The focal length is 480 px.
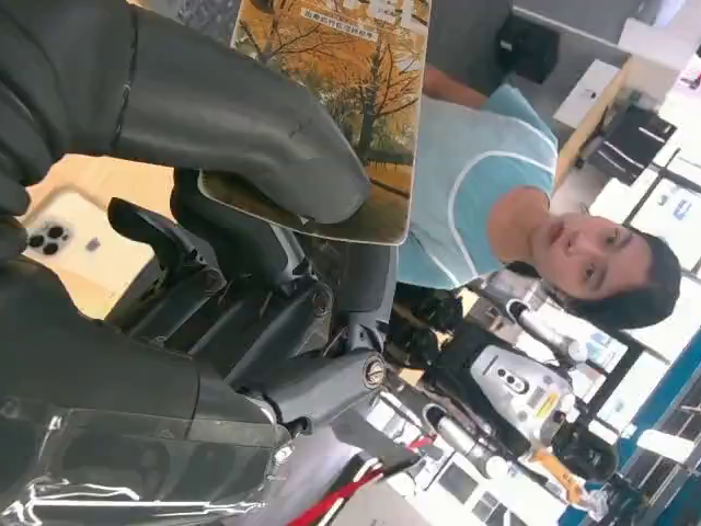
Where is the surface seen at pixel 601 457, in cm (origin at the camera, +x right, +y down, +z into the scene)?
(100.3, 77.7, 187.2)

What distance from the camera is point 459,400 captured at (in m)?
2.00

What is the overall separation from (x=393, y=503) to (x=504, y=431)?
6.34m

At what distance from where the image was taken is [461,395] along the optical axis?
1970 millimetres

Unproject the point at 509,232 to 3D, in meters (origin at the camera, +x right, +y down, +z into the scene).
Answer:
(0.315, -0.059, 0.937)

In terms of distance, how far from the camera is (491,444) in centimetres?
185.2

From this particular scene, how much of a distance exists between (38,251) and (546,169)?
89.4cm

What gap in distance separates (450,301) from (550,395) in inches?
21.81

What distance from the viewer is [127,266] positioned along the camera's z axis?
2.022ft

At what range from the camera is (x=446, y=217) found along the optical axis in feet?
3.18

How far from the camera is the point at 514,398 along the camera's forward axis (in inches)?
72.27

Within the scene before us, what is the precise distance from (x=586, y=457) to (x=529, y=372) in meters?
0.41

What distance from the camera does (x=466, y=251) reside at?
3.211 feet

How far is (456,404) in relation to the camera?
201.9cm

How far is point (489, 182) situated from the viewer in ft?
3.12

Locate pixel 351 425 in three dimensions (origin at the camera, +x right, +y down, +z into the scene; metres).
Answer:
(0.005, 1.249, 3.624)

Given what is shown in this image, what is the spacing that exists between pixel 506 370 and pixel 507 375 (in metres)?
0.02

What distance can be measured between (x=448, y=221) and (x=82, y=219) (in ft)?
2.18
